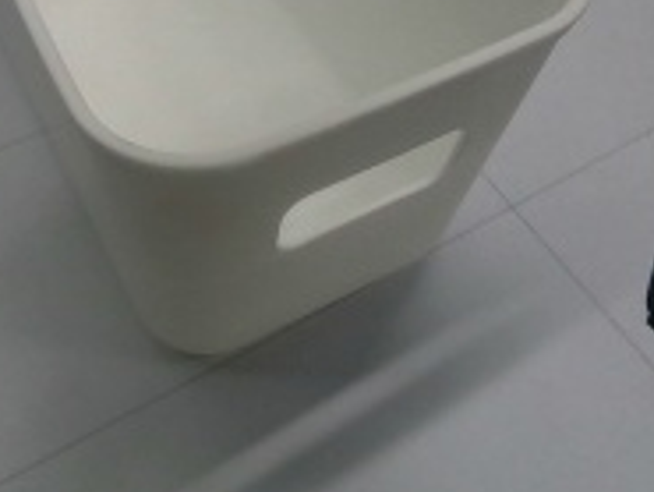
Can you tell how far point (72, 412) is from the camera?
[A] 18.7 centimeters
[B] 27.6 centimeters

[A] 18.7 centimeters

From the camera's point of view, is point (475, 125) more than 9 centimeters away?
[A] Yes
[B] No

[A] Yes

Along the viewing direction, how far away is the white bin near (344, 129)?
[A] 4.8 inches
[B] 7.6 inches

[A] 4.8 inches

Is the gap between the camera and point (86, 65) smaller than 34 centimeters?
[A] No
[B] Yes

[B] Yes

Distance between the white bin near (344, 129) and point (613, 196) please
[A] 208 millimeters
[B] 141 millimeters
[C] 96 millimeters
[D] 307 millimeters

[B] 141 millimeters

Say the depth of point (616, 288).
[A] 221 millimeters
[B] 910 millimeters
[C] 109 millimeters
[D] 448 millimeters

[A] 221 millimeters

